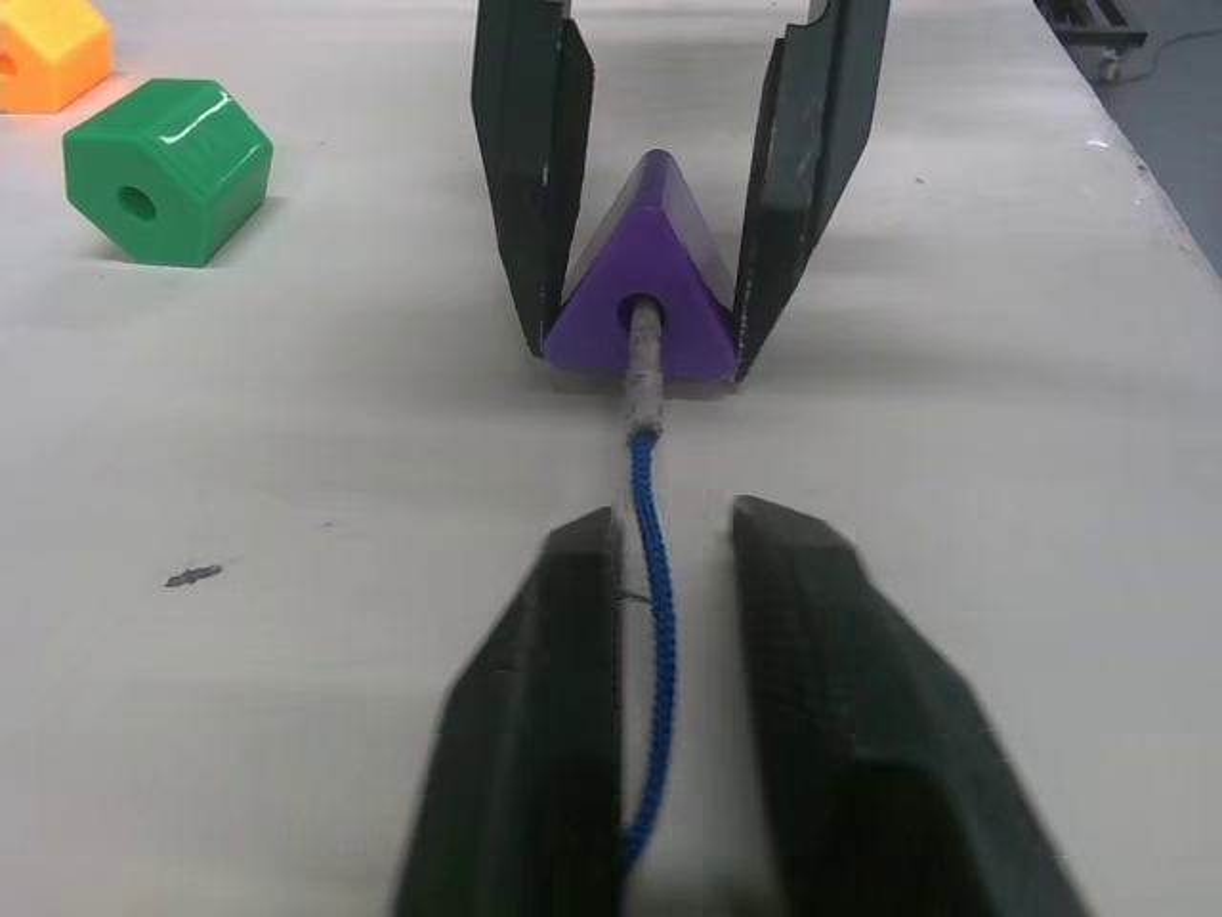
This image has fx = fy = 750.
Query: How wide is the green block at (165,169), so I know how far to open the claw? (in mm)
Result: Something like 40mm.
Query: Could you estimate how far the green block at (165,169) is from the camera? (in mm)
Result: Looks like 145mm.
